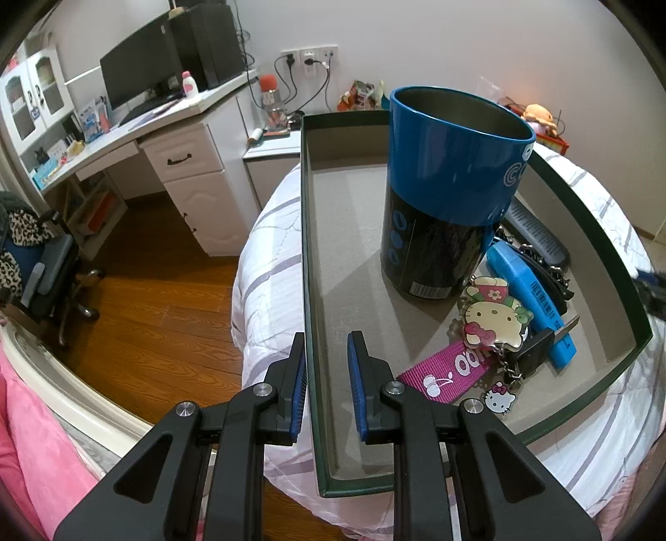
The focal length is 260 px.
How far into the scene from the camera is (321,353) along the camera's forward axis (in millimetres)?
135

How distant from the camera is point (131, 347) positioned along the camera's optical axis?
854 mm

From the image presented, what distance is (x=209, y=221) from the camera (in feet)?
3.01

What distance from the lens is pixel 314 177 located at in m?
0.23

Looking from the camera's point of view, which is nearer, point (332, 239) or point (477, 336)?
point (477, 336)

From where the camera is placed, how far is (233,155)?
2.552ft

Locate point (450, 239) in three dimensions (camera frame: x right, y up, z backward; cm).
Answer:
(5.3, 1.4, -9.9)

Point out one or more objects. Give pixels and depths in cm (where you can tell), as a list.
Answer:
- cat keychain [493,318]: 12.1 cm
- blue cutter [528,291]: 12.6 cm
- office chair [41,266]
- black remote [537,231]: 15.8 cm
- blue can [449,166]: 7.4 cm
- white desk [167,141]: 62.0 cm

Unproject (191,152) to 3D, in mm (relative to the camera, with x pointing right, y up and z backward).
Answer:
(-424, 380, -665)

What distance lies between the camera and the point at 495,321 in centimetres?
11.9

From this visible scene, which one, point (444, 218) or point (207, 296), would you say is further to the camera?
point (207, 296)

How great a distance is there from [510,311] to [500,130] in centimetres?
10.0

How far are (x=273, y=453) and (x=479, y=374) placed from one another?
0.12 meters

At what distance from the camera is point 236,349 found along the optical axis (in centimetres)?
83.1

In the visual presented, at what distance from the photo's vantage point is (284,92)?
3.005ft

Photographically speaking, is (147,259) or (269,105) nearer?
(269,105)

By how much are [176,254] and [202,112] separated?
768 millimetres

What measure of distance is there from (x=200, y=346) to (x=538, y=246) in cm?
98.3
